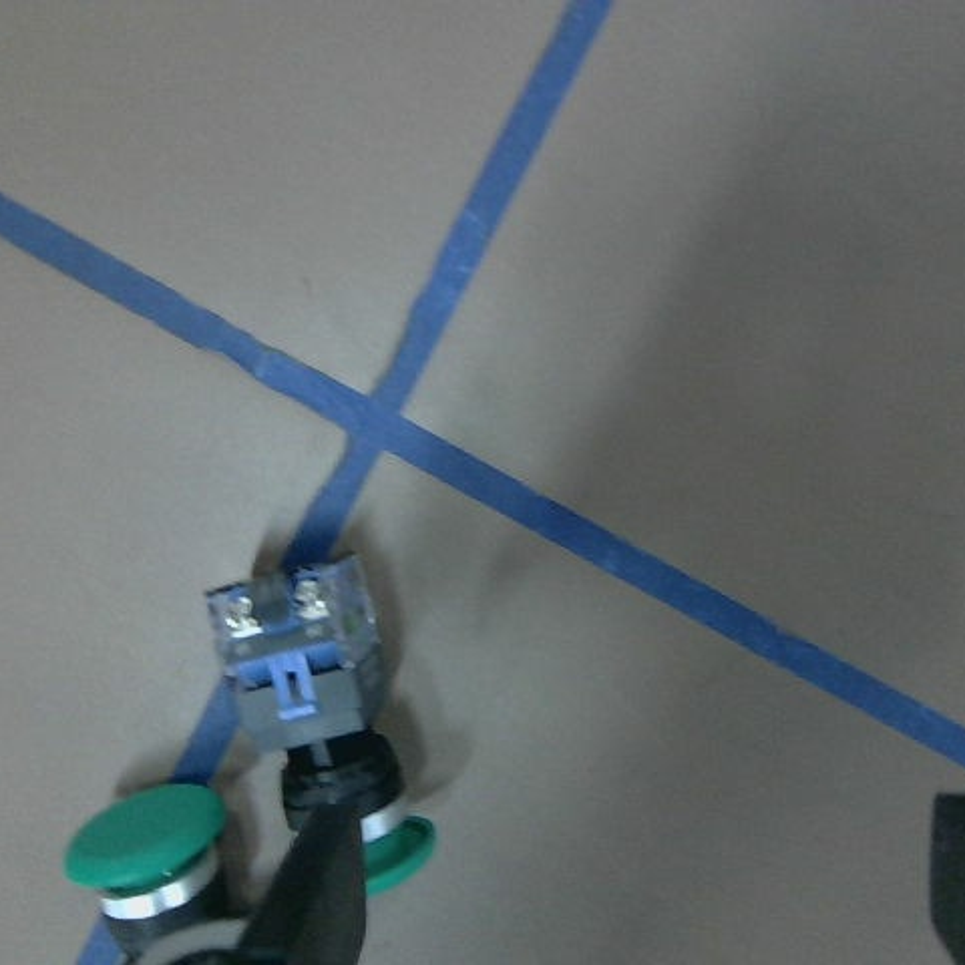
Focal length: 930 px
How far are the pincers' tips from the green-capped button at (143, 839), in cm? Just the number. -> 13.8
